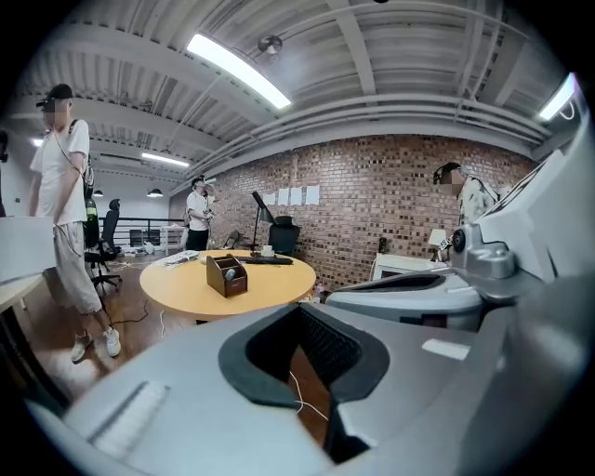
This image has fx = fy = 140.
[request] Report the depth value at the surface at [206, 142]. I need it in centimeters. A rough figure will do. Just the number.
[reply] 258
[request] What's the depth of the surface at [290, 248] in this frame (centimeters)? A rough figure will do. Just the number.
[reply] 189
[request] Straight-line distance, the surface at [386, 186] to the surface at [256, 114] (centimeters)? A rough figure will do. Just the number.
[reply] 231
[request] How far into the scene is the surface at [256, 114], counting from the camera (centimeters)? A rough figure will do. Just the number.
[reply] 184
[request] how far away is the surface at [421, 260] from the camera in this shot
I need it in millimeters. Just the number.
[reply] 1298
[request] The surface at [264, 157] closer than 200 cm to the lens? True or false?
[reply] false
